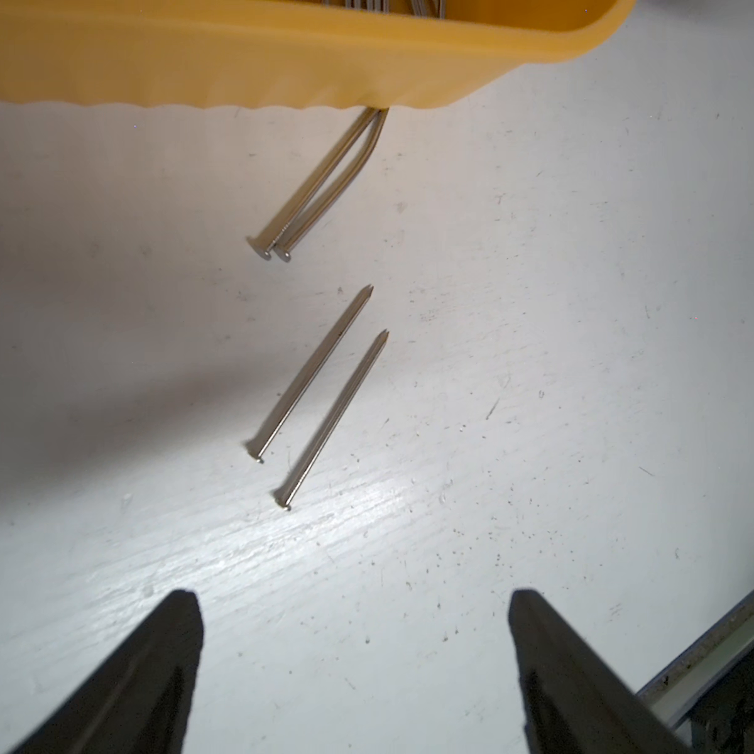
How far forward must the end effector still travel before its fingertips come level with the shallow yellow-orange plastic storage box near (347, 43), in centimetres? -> 4.6 centimetres.
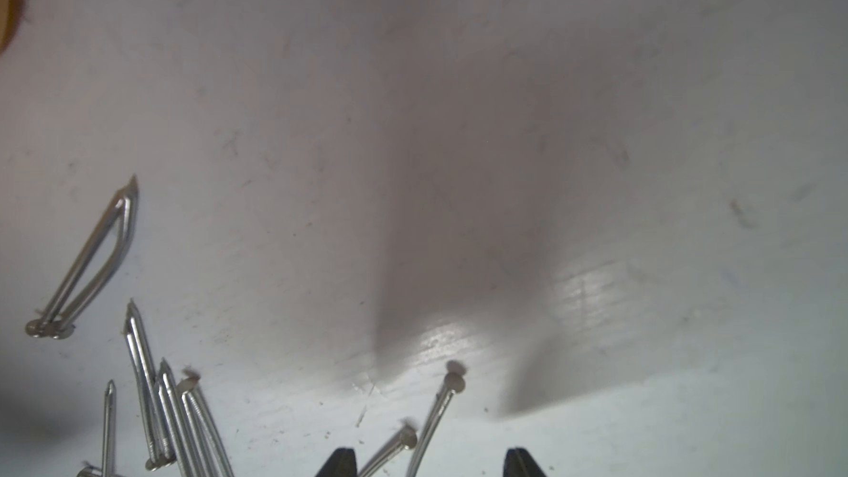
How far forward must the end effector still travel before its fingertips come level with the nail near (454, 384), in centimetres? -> 1.7 centimetres.
